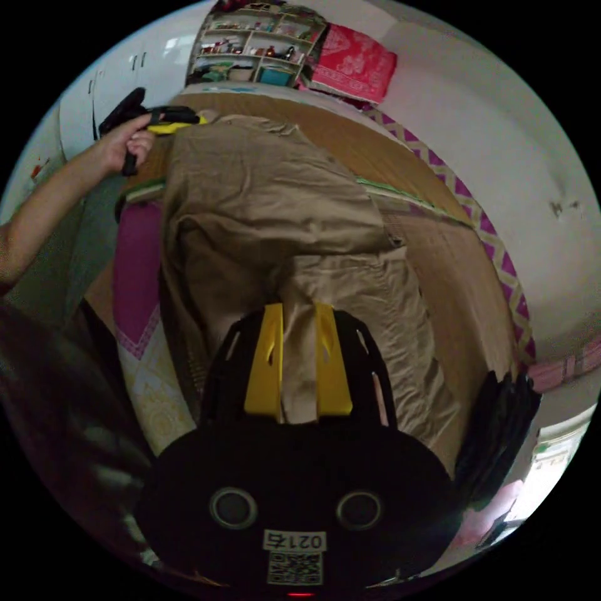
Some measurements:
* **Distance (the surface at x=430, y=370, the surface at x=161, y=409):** 0.444m
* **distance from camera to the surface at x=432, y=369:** 0.291m
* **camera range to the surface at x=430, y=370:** 0.287m
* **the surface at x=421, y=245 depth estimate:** 0.443m
